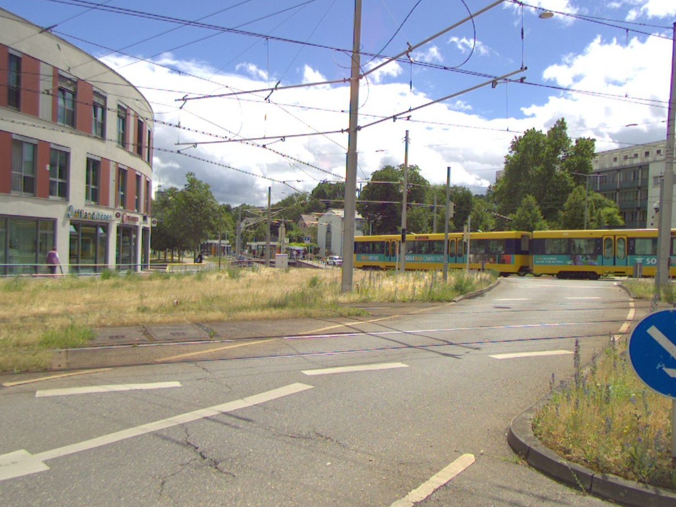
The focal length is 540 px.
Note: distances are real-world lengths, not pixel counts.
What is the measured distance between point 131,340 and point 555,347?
6.55 meters

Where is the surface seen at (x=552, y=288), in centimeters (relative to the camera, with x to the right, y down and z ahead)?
(793, 127, 2075)

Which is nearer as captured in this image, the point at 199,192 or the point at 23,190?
the point at 23,190

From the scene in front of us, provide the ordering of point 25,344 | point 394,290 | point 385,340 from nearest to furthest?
1. point 25,344
2. point 385,340
3. point 394,290

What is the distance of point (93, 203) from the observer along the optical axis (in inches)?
1256

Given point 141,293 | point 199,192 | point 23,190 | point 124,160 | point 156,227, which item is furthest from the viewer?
point 156,227

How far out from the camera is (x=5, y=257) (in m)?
25.4

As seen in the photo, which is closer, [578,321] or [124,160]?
[578,321]

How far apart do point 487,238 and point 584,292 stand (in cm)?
2411

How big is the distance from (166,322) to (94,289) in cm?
678

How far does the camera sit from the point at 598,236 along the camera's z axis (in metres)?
39.1

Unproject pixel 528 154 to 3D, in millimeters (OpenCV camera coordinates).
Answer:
(27814, -14045, 81480)

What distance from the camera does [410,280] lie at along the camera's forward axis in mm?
18484

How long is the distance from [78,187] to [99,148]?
327 cm

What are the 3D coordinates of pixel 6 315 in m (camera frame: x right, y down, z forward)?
(-6.49, 1.17, 10.03)

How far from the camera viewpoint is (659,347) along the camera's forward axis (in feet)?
12.9

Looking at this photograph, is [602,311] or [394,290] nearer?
[602,311]

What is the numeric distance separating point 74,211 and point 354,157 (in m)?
20.3

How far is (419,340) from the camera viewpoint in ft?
30.2

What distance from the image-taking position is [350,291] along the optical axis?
15.7 metres

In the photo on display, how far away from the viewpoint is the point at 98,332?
344 inches

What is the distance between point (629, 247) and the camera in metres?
38.3

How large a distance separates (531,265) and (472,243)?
4.74 m
